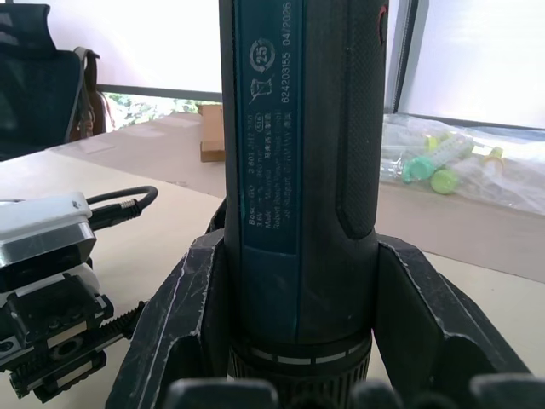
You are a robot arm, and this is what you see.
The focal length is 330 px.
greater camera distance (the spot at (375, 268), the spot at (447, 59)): spot at (447, 59)
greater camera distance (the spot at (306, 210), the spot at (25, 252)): spot at (25, 252)
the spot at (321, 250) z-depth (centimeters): 6.8
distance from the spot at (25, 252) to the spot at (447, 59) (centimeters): 91.6
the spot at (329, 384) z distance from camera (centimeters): 7.8
